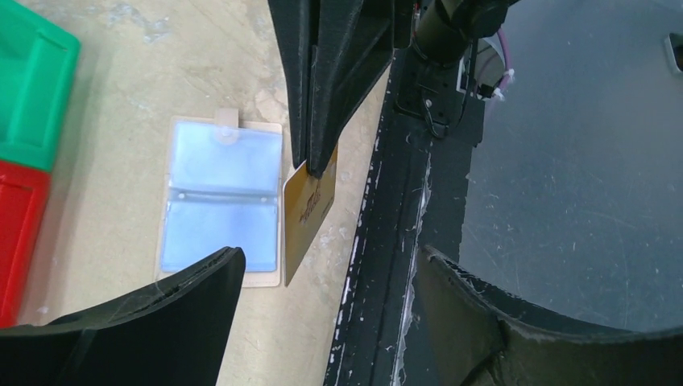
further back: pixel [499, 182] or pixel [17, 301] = Pixel [499, 182]
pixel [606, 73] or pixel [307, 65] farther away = Pixel [606, 73]
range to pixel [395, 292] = 33 cm
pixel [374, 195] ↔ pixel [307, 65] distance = 23 cm
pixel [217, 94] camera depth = 34 cm
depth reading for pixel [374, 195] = 36 cm
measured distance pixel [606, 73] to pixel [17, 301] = 71 cm
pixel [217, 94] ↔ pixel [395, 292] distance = 26 cm
